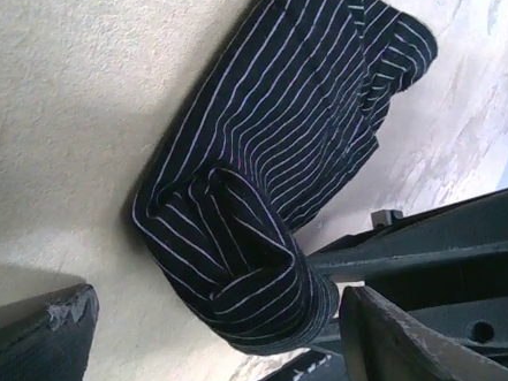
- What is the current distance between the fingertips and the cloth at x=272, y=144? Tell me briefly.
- Roughly 0.061 m.
